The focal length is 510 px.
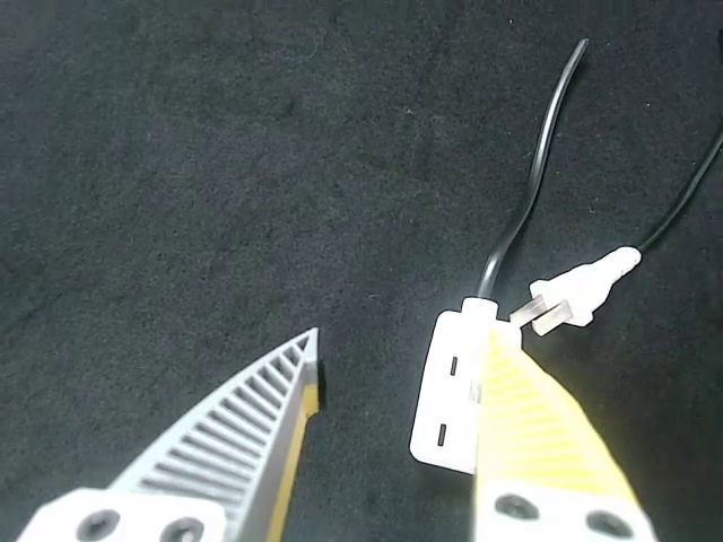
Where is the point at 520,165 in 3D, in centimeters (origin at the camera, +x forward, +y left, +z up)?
(20.7, -6.9, 4.0)

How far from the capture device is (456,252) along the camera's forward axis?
7.69 inches

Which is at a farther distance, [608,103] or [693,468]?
[608,103]

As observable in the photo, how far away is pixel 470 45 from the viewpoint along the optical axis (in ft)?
0.748

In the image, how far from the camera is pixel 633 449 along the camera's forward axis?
17.0 centimetres

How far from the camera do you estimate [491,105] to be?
0.711ft

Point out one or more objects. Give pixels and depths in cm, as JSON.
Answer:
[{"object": "white outlet socket", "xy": [443, 395], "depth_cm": 15.9}, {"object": "loose white two-prong plug", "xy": [576, 291], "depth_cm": 17.3}]

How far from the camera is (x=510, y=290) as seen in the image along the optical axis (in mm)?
189

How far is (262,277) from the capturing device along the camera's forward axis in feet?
0.639

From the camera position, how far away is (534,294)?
183 millimetres

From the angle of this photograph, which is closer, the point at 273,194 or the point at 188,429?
the point at 188,429

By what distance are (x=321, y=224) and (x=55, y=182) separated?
11.2 centimetres

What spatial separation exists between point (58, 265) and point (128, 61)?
0.321ft

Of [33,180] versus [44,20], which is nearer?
[33,180]

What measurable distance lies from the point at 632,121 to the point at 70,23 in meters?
0.254

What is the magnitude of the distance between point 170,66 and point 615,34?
0.198m

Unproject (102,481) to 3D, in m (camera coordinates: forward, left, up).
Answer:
(0.172, 0.083, -0.073)

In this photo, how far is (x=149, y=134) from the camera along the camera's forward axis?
0.716ft
